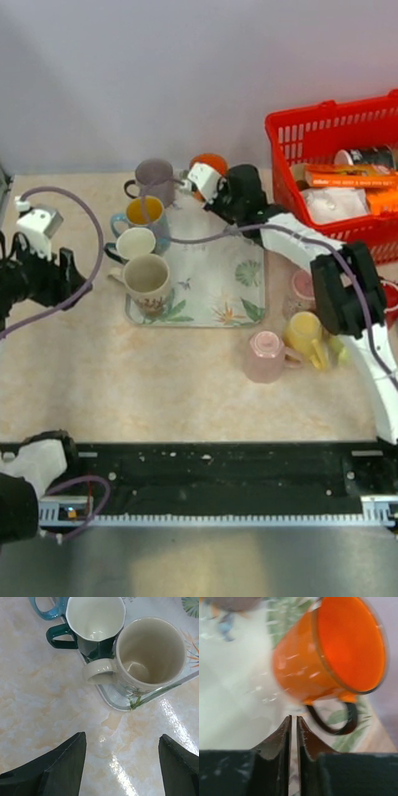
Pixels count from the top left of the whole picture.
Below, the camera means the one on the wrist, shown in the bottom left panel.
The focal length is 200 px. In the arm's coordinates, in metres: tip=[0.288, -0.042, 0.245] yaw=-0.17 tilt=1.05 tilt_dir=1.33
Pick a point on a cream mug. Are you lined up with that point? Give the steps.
Cream mug: at (151, 653)
Where the gripper would land if it went straight down: (107, 745)
Error right in the picture ~ 0.066 m
Error up in the picture ~ 0.146 m
Picture right, in the arm's axes = (cos(yaw), sin(yaw)) = (cos(-0.17), sin(-0.17)) = (0.986, -0.169)
Picture up, in the arm's axes = (-sin(yaw), cos(yaw)) = (0.169, 0.986)
Move = error right * picture right + error up * picture up = 0.066 * (0.986, -0.169) + 0.146 * (0.169, 0.986) = (0.090, 0.133) m
Goal = tip + move = (0.288, -0.042) + (0.090, 0.133) = (0.378, 0.091) m
Distance to move = sqrt(0.090**2 + 0.133**2) = 0.161 m
Lined up (within 0.02 m)? 0.161 >= 0.02, so no
